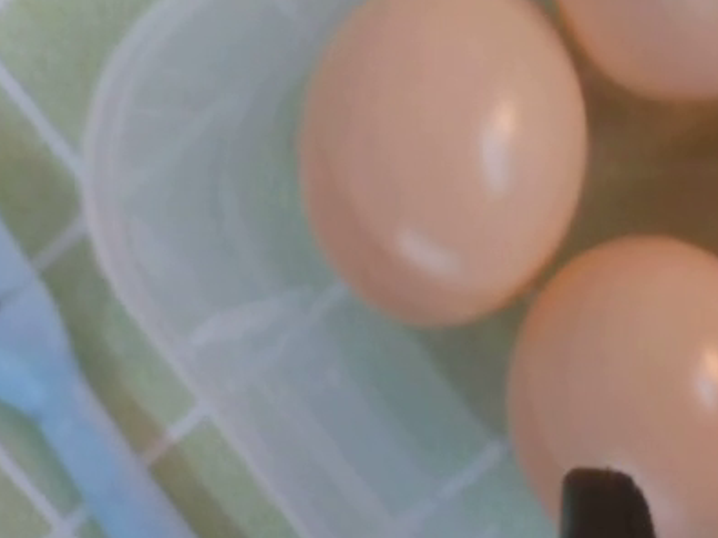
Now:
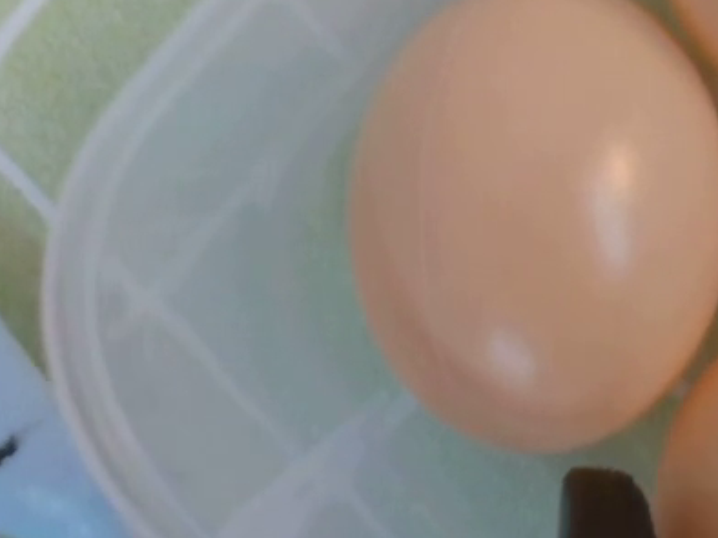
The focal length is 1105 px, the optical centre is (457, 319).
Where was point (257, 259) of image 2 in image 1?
[214, 178]
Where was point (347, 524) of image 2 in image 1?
[266, 402]
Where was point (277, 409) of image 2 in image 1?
[218, 303]
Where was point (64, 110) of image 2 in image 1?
[64, 40]
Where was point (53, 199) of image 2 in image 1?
[45, 113]
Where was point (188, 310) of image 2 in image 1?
[151, 215]
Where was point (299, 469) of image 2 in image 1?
[231, 354]
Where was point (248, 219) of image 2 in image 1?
[210, 144]
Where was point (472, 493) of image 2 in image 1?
[372, 382]
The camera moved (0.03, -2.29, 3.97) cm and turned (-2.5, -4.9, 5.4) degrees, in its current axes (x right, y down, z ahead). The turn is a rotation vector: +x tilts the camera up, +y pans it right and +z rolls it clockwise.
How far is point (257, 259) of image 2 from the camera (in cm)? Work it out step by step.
Match in image 1: (214, 178)
Lens distortion: small
With the camera's turn undone = (214, 178) rotated by (2.5, 4.9, -5.4) degrees = (296, 150)
Shift in y = 150 - 259 = -109 px
Pixels from centre = 150 - 319 = -169 px
Depth = (focal length · move down - pixels from centre · move ahead) / shift = (1105 · (-2.29) - (-169) · 3.97) / (-109) = (-2530.45 - (-670.93)) / (-109) = -1859.52 / (-109) = 17.1 cm
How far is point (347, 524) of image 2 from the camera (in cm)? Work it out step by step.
Match in image 1: (266, 402)
Lens distortion: small
With the camera's turn undone = (266, 402) rotated by (2.5, 4.9, -5.4) degrees = (369, 366)
Shift in y = 366 - 524 = -158 px
Pixels from centre = 366 - 319 = 47 px
Depth = (focal length · move down - pixels from centre · move ahead) / shift = (1105 · (-2.29) - 47 · 3.97) / (-158) = (-2530.45 - 186.59) / (-158) = -2717.04 / (-158) = 17.2 cm
